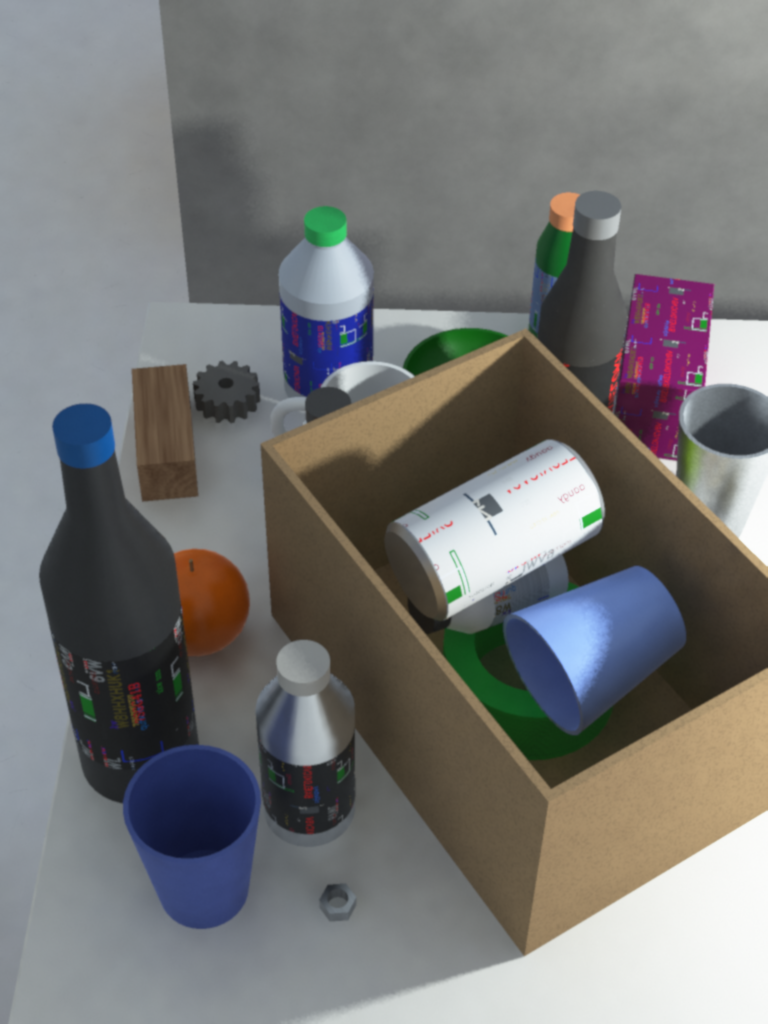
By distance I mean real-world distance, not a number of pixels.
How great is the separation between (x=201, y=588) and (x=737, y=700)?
361 mm

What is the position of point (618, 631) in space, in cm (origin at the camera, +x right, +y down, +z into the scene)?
(13.8, 7.0, 98.2)

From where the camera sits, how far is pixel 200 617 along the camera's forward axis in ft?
3.541

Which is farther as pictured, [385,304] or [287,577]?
[385,304]

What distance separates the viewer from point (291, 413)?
4.198 feet

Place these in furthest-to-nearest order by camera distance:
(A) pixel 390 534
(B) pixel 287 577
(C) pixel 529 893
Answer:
(B) pixel 287 577 > (A) pixel 390 534 > (C) pixel 529 893

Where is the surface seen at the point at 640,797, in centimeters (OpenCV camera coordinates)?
(14.1, 15.7, 91.9)

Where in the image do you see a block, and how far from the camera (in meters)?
[164,433], 1.210 meters

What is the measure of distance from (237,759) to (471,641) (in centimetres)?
19.1

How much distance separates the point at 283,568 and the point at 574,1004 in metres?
0.326

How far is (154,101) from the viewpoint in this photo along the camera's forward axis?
10.367 feet

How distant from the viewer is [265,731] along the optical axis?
3.136 ft

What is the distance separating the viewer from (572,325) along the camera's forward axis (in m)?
1.129

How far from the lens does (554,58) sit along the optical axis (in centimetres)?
145.9

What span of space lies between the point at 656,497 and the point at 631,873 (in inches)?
8.95

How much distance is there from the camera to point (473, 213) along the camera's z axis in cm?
158.8

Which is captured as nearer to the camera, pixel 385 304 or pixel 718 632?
pixel 718 632

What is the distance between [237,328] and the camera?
1.343m

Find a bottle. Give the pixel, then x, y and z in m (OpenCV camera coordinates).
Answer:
(306, 748), at (-0.044, 0.135, 0.949)
